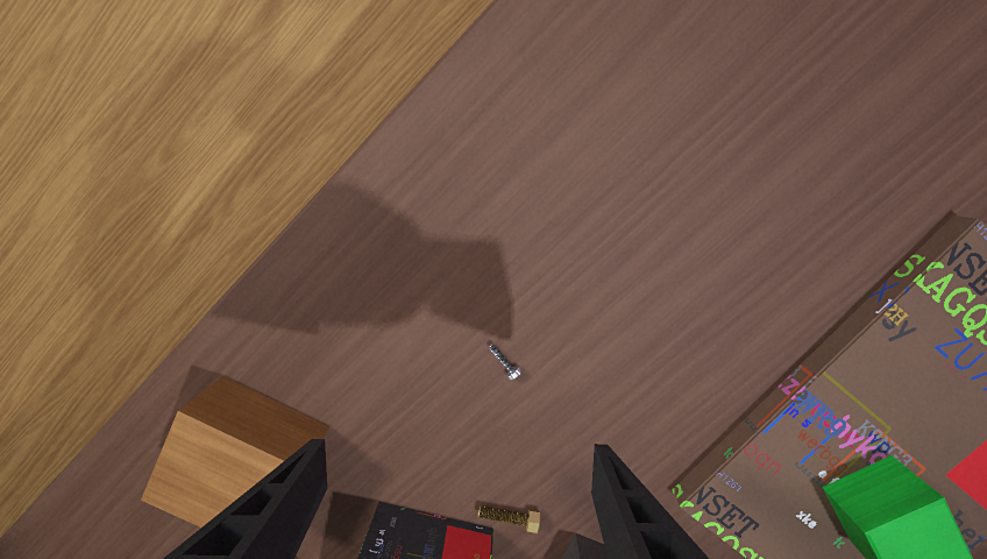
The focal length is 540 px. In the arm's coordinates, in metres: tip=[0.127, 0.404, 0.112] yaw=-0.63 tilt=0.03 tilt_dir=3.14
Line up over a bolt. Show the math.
Bolt: pixel (511, 369)
Where the gripper would land: (478, 349)
Gap right in the picture ≈ 0.016 m
Gap up in the picture ≈ -0.008 m
Picture right, in the arm's axes = (cos(yaw), sin(yaw)) = (cos(-0.63), sin(-0.63)) = (0.808, -0.589)
Picture up, in the arm's axes = (-sin(yaw), cos(yaw)) = (0.589, 0.808)
Move = gap right · picture right + gap up · picture up = 0.016 · (0.808, -0.589) + (-0.008) · (0.589, 0.808) = (0.008, -0.016) m
Goal = tip + move = (0.127, 0.404) + (0.008, -0.016) = (0.135, 0.388) m
Length of the move = √(0.008² + (-0.016)²) = 0.018 m
Lined up before moving (within 0.02 m)? 0.018 < 0.02, so yes
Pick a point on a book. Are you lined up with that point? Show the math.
Book: pixel (865, 412)
Where the gripper would land: (478, 349)
Gap right in the picture ≈ 0.172 m
Gap up in the picture ≈ -0.020 m
Picture right, in the arm's axes = (cos(yaw), sin(yaw)) = (cos(-0.63), sin(-0.63)) = (0.808, -0.589)
Picture up, in the arm's axes = (-sin(yaw), cos(yaw)) = (0.589, 0.808)
Move = gap right · picture right + gap up · picture up = 0.172 · (0.808, -0.589) + (-0.020) · (0.589, 0.808) = (0.127, -0.117) m
Goal = tip + move = (0.127, 0.404) + (0.127, -0.117) = (0.254, 0.287) m
Length of the move = √(0.127² + (-0.117)²) = 0.173 m
Lined up (within 0.02 m)? 0.173 ≥ 0.02, so no
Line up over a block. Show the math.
Block: pixel (224, 450)
Where the gripper would land: (478, 349)
Gap right in the picture ≈ -0.103 m
Gap up in the picture ≈ -0.033 m
Picture right, in the arm's axes = (cos(yaw), sin(yaw)) = (cos(-0.63), sin(-0.63)) = (0.808, -0.589)
Picture up, in the arm's axes = (-sin(yaw), cos(yaw)) = (0.589, 0.808)
Move = gap right · picture right + gap up · picture up = -0.103 · (0.808, -0.589) + (-0.033) · (0.589, 0.808) = (-0.103, 0.034) m
Goal = tip + move = (0.127, 0.404) + (-0.103, 0.034) = (0.024, 0.438) m
Length of the move = √((-0.103)² + 0.034²) = 0.108 m
Lined up before moving (within 0.02 m)? 0.108 ≥ 0.02, so no
